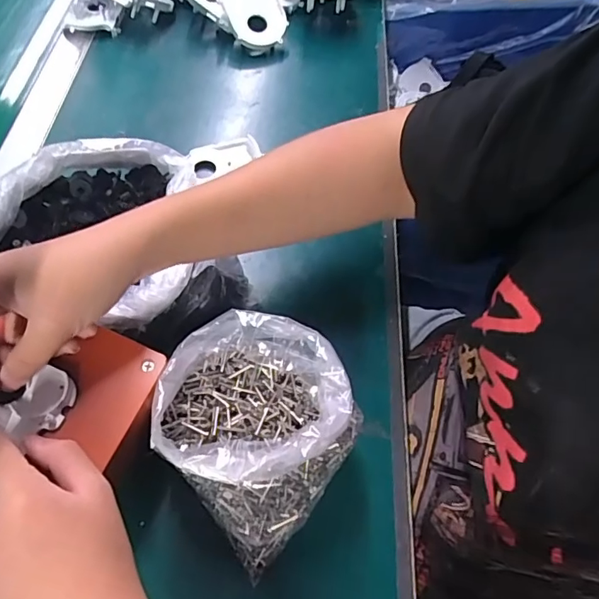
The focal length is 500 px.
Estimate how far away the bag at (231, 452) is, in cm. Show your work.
Edge pixels: (186, 337), (315, 507)
True size ≈ 13.4 cm
Apparent size = √((315 - 186)² + (507 - 337)²) = 213 px
Distance from the camera = focal length × true size / apparent size = 500 × 13.4 / 213 = 31.5 cm
